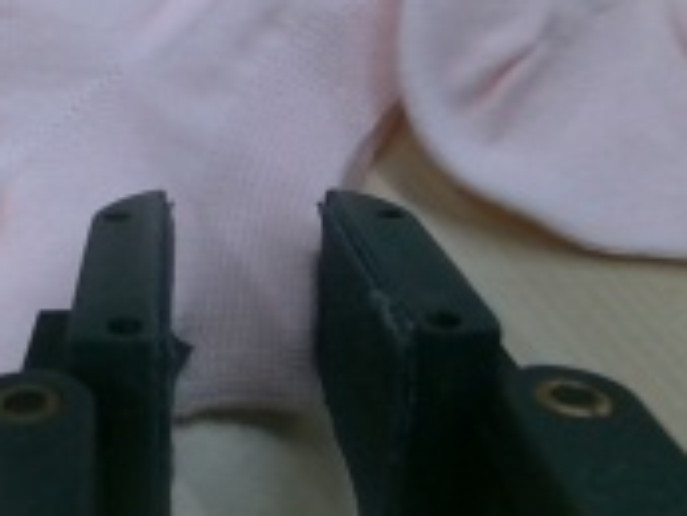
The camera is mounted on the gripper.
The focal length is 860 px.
**Question:** the depth at point (474, 129) (centimeters)? Just the number.
**Answer:** 13.6

**Question:** distance from camera to point (530, 256) (centimeters)? Just the number.
**Answer:** 13.0

**Question:** Find the real distance, not the image one, between point (85, 351) and point (399, 136). I need it in centimeters. Just the number.
**Answer:** 6.5

